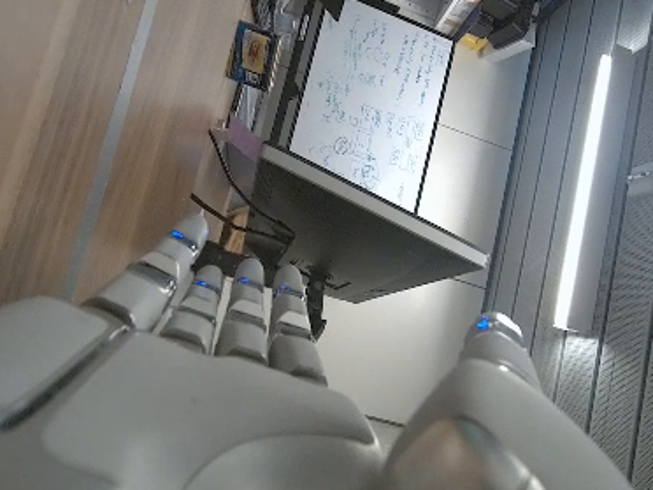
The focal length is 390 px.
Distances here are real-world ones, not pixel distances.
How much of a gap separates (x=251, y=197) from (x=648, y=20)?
2.202 meters

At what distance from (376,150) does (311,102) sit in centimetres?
41.9

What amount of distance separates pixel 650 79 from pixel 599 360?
3.814 feet

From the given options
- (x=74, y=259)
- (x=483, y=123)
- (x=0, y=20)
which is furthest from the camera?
(x=483, y=123)

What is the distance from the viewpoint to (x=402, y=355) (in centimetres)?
232.7

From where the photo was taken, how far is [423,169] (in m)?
2.190

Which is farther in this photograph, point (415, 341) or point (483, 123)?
point (483, 123)

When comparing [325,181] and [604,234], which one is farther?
[604,234]

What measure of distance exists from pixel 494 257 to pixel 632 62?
3.682ft

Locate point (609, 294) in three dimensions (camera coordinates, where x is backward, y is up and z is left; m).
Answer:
(-1.648, -0.194, -1.195)

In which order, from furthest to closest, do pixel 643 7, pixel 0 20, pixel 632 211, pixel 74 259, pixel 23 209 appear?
1. pixel 643 7
2. pixel 632 211
3. pixel 74 259
4. pixel 23 209
5. pixel 0 20

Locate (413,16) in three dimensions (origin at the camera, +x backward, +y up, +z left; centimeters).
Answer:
(-230.9, 121.6, -50.1)

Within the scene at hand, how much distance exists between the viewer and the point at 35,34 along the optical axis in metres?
0.165

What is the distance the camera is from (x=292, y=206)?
0.629 m

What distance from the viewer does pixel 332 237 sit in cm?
67.4

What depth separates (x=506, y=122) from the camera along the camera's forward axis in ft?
8.609

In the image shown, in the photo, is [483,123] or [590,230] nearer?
[590,230]

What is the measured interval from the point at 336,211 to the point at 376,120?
5.550 feet

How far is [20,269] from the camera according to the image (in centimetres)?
18.9

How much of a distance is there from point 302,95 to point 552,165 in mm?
1438

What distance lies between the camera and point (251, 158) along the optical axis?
586mm

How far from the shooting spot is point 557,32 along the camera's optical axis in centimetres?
253.1

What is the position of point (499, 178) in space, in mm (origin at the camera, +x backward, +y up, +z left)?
(-2579, 400, -1131)
